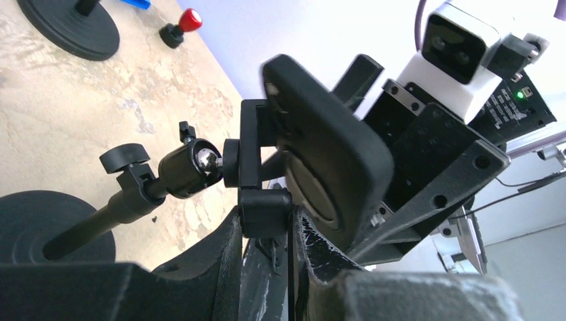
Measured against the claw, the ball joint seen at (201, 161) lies left.
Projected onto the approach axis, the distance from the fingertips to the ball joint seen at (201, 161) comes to three centimetres.
